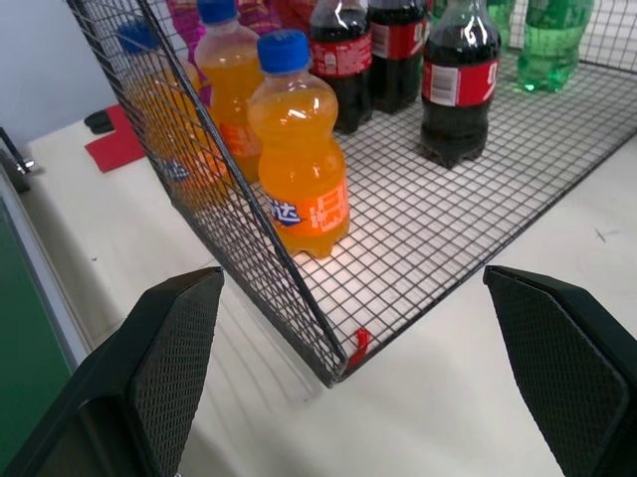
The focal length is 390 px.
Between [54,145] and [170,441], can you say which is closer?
[170,441]

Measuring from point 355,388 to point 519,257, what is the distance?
0.152 metres

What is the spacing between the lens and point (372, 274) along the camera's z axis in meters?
0.288

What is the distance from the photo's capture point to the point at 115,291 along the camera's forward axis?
12.11 inches

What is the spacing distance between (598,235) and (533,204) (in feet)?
0.166

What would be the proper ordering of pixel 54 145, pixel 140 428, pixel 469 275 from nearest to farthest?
pixel 140 428 → pixel 469 275 → pixel 54 145

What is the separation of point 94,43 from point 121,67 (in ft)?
0.100

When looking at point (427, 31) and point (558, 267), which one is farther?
point (427, 31)

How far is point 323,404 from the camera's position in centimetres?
22.7

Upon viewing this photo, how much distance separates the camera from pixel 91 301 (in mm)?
304

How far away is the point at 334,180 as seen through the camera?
25.6cm

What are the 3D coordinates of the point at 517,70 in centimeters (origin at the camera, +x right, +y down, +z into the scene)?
(24.1, -21.1, 47.0)

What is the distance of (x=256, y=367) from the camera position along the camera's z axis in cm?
24.9

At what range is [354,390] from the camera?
0.231 meters

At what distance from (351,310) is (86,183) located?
333 mm

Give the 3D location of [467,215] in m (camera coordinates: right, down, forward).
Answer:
(0.120, -0.022, 0.316)

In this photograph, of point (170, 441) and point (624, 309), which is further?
point (624, 309)

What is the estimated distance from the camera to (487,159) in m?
0.362

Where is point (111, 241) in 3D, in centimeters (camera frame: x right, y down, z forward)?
(-18.6, -0.1, 34.9)

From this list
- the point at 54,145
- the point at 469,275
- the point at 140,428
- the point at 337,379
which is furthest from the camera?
the point at 54,145

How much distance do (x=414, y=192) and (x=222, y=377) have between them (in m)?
0.216

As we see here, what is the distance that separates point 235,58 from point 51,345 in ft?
0.745

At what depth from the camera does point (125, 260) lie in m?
0.331
